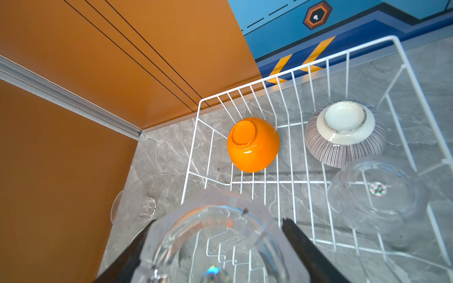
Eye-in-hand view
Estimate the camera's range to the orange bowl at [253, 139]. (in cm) Approximately 30.1 cm
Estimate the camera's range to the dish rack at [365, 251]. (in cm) Approximately 22.5 cm
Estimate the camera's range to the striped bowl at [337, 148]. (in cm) Approximately 23.6 cm
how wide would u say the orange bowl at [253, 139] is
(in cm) Approximately 10.2 cm
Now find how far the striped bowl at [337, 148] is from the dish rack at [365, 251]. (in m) Approximately 0.139 m
